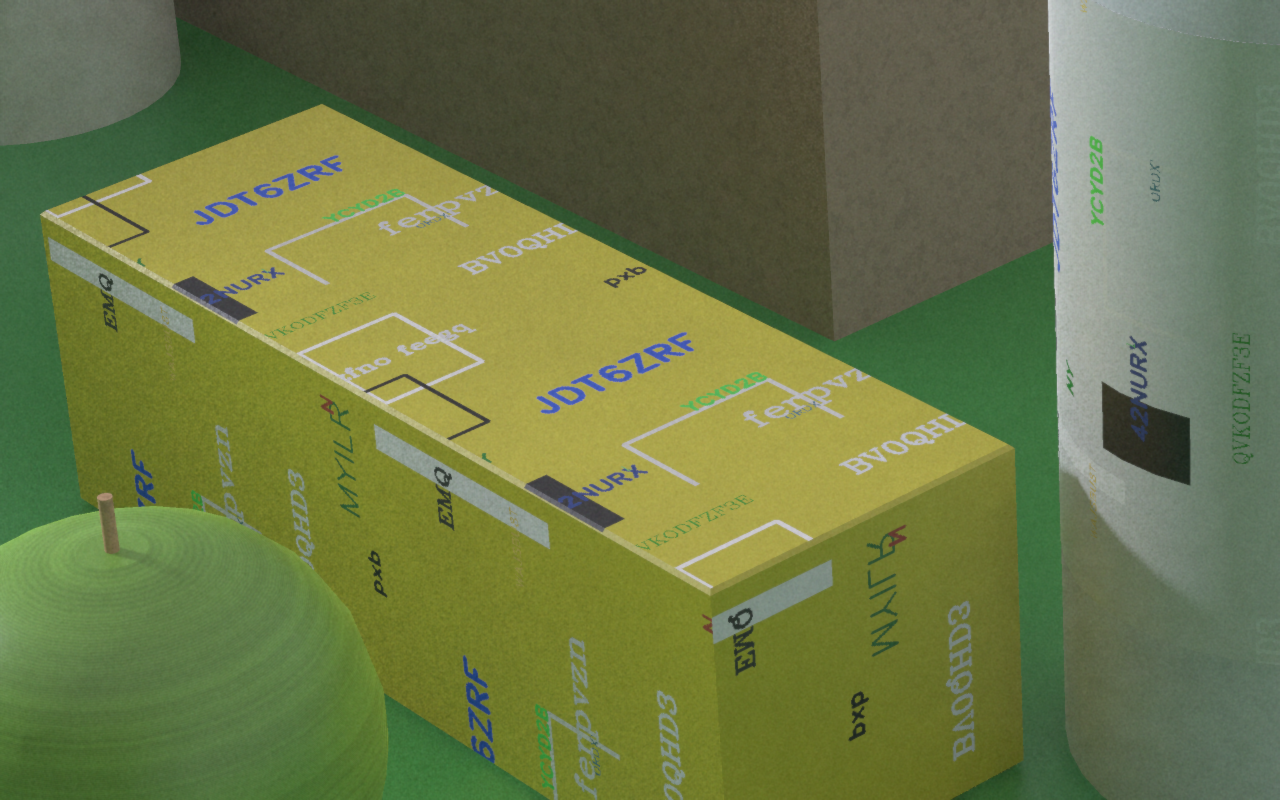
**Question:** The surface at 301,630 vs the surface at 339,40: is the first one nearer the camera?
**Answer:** Yes.

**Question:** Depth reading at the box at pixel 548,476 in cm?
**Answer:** 77.6 cm.

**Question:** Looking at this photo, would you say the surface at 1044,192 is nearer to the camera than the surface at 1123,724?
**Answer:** No.

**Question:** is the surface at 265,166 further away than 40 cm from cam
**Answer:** Yes.

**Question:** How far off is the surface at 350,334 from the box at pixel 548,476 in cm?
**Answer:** 6.9 cm.

